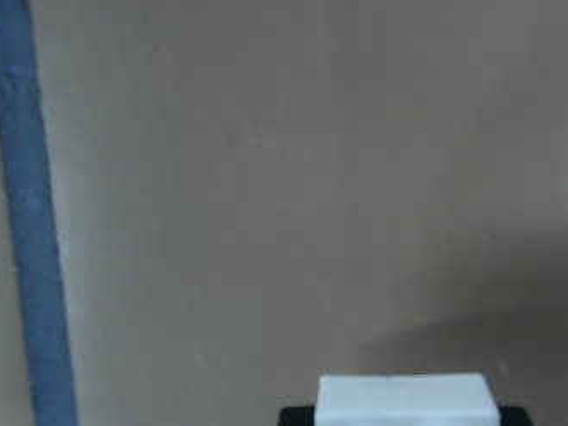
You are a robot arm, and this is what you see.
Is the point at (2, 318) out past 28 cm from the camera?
No.
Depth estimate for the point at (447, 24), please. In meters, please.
It's about 0.161 m away.
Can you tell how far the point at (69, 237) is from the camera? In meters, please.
The point at (69, 237) sits about 0.180 m away.
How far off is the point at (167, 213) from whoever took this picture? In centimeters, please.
About 17.6 cm from the camera.
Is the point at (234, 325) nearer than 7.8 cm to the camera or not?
No.
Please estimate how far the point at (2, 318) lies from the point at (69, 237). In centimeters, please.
roughly 2.4 cm
